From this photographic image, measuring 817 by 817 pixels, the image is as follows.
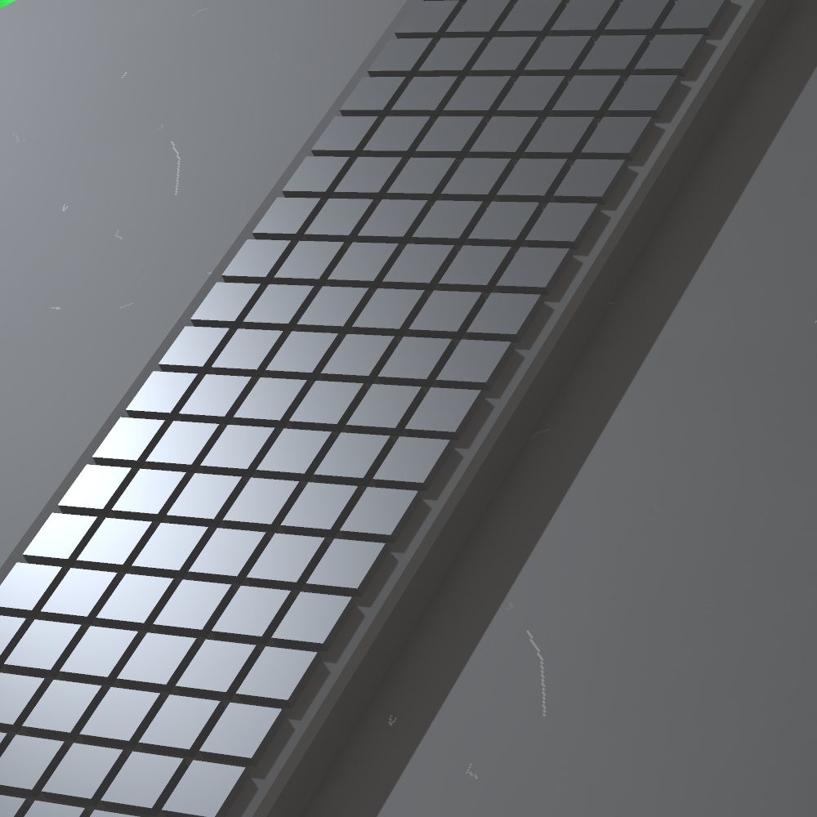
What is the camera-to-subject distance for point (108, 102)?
42.58 inches

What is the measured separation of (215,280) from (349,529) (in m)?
0.140

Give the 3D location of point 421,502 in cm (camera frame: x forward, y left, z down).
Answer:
(84.0, -0.3, 2.4)

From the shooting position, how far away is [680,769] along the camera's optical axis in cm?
75.5

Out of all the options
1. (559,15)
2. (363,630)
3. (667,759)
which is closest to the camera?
(667,759)

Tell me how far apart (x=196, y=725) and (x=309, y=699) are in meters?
0.029

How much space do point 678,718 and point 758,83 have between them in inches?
9.91

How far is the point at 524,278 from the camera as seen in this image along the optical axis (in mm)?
892

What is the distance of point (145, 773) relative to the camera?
79.6 centimetres

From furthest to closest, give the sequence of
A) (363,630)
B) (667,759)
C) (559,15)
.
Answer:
(559,15) → (363,630) → (667,759)

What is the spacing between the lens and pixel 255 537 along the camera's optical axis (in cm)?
85.0

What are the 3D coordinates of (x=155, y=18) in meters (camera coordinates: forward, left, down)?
(1.113, 0.086, -0.133)

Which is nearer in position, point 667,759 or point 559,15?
point 667,759

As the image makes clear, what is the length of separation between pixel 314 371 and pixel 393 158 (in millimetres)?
93

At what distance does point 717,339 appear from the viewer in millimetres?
869

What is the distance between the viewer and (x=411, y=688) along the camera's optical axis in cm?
81.0

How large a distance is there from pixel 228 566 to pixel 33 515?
98mm

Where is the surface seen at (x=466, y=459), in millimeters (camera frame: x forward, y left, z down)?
(847, -15, 13)

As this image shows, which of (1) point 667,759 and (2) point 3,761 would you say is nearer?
(1) point 667,759

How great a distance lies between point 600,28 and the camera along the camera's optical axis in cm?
97.5

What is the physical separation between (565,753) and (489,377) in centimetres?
13.0

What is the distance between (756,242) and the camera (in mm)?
895
